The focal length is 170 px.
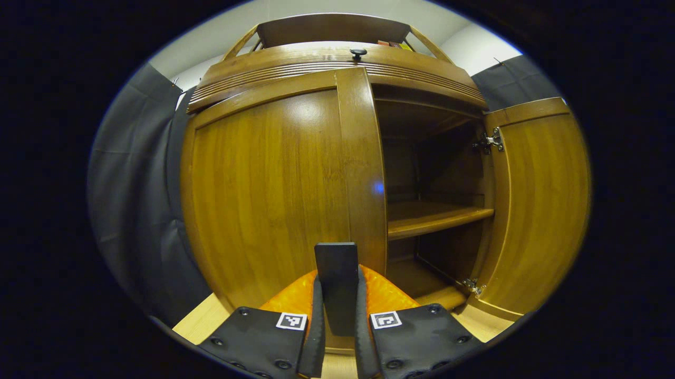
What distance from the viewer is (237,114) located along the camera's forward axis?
151 millimetres

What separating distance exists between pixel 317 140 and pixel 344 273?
129mm

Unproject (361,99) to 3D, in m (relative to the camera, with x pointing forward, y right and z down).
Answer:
(0.135, 0.024, -0.100)

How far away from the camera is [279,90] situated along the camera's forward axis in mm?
142

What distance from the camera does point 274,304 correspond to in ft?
0.25

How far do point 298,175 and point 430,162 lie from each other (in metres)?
0.45

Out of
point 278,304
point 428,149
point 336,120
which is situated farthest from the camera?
point 428,149

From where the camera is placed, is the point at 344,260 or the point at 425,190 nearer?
the point at 344,260

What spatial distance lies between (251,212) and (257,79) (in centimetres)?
21.1

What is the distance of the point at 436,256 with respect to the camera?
43.1 cm

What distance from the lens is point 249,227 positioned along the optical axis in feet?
0.52

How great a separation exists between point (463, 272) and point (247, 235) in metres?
0.47

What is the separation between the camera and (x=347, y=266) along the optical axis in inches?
4.25

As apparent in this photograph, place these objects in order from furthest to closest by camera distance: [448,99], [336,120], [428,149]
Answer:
[428,149], [448,99], [336,120]

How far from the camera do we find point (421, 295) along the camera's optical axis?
332 millimetres

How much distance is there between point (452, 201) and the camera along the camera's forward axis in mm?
362

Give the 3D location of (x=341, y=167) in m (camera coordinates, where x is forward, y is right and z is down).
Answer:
(0.146, 0.005, -0.025)

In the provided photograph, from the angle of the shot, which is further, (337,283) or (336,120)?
(336,120)

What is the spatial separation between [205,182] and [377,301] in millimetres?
221

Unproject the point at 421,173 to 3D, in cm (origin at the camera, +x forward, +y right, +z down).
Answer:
(51.2, 28.8, -7.4)

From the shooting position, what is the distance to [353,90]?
136 mm

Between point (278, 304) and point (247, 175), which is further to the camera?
point (247, 175)

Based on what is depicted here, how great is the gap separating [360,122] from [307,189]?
85 mm
